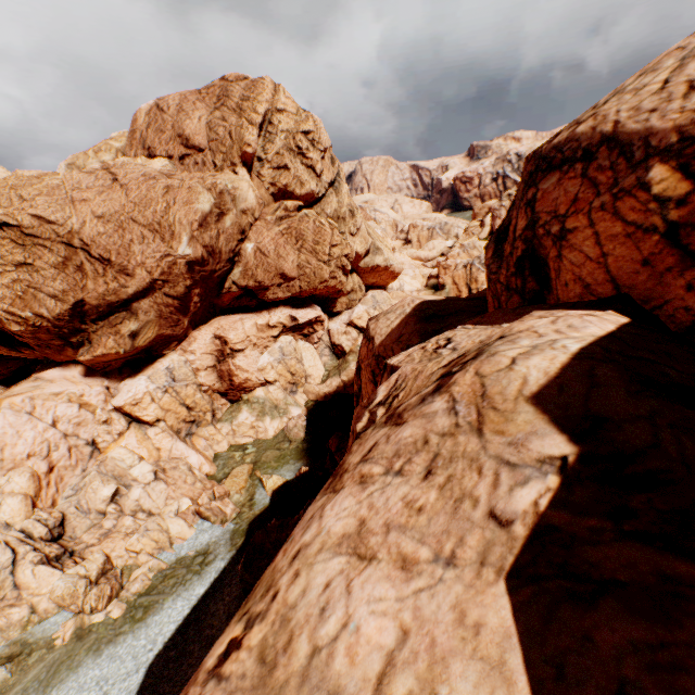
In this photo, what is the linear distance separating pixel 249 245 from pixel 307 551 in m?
33.7

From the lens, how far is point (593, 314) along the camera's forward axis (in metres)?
7.93

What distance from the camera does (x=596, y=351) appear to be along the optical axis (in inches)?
246

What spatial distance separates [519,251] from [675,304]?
5.28 meters

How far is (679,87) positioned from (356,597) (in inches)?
499

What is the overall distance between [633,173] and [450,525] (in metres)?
9.18

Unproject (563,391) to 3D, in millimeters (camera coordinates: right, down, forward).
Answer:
(3506, 715, 5652)

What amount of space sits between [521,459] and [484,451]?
610mm

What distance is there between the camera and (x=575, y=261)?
392 inches

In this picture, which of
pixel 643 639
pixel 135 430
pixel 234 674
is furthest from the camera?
pixel 135 430

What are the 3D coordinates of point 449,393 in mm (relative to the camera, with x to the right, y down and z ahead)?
(2127, 967, 7281)

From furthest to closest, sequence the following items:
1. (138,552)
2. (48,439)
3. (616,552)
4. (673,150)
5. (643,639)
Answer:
(48,439)
(138,552)
(673,150)
(616,552)
(643,639)

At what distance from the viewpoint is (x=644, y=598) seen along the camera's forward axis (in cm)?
338

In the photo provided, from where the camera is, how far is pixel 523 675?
336 centimetres

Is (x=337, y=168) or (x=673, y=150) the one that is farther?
(x=337, y=168)

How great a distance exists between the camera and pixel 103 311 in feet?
88.7

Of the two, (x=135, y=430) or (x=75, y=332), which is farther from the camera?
(x=135, y=430)

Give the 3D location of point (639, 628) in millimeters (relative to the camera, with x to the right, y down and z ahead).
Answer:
(2737, 2635, 3262)

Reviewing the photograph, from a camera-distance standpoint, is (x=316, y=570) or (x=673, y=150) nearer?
(x=316, y=570)

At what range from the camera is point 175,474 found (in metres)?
28.0

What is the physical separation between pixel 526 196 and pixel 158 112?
133 feet

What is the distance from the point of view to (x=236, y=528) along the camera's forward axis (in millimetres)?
24375

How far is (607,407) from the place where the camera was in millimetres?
4969
